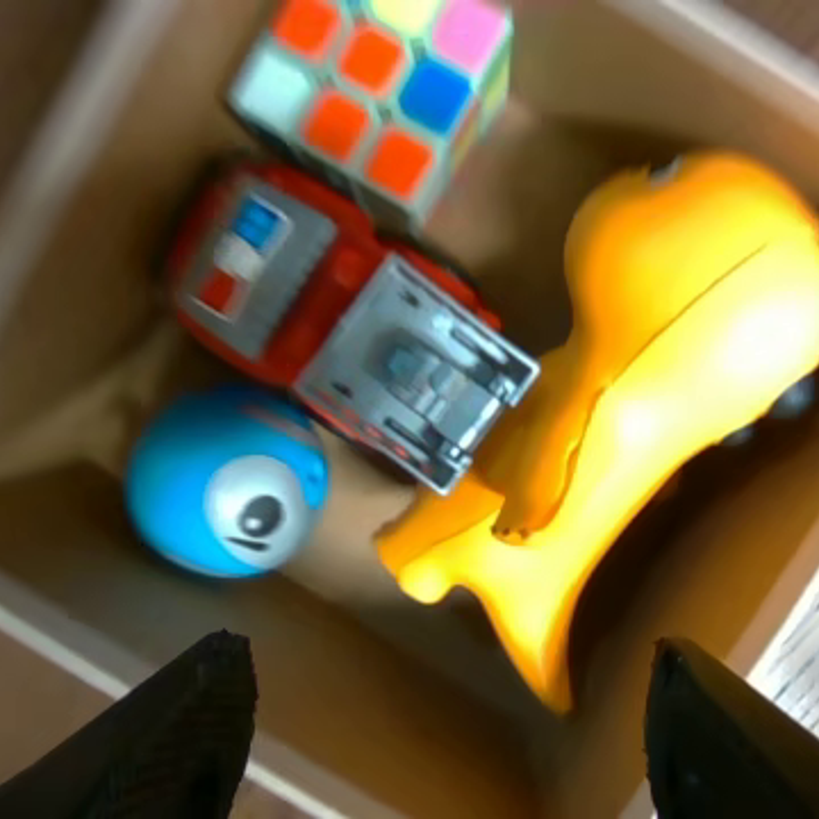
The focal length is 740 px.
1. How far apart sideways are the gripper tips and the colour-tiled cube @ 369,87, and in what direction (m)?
0.017 m left to line up with the colour-tiled cube @ 369,87.
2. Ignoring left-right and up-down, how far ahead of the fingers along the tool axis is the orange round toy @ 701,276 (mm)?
It's 88 mm.
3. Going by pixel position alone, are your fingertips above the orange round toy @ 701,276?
No.
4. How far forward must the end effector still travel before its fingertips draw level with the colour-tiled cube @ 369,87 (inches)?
5.3 in ahead.
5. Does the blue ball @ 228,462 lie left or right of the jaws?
Looks like left.
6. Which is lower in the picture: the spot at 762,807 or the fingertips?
The spot at 762,807 is lower in the picture.
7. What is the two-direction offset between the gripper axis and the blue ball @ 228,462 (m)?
The sideways and vertical offset from the gripper's axis to the blue ball @ 228,462 is 0.056 m left and 0.028 m down.
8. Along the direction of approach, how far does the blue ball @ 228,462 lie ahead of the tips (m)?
I'd say 0.101 m.
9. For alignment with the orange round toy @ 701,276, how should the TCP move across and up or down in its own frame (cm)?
The alignment correction needed for the orange round toy @ 701,276 in the gripper's frame is 5.9 cm right and 2.7 cm up.
